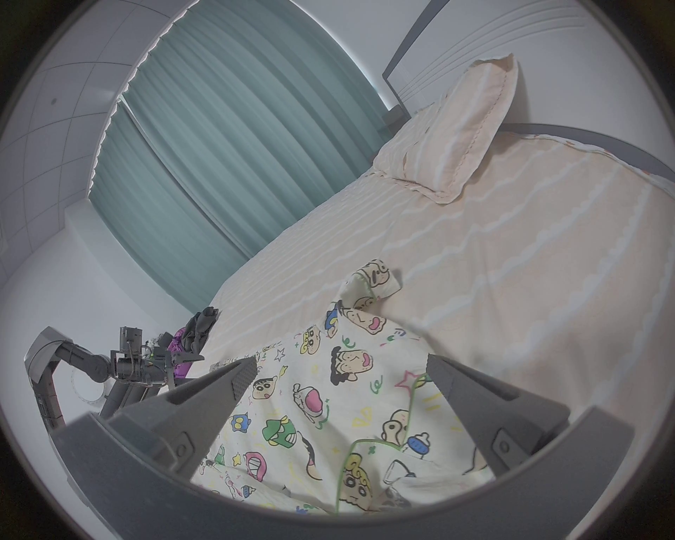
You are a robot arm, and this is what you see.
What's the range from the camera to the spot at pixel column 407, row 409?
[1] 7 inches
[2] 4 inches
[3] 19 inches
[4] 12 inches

[2] 4 inches

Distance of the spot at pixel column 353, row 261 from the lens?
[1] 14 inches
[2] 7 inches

[1] 14 inches

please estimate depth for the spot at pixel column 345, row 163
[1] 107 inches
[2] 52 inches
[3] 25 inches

[2] 52 inches

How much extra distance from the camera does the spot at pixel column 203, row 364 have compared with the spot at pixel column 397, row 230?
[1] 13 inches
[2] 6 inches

[2] 6 inches

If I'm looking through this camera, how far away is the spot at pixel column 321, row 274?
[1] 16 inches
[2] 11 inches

[1] 16 inches

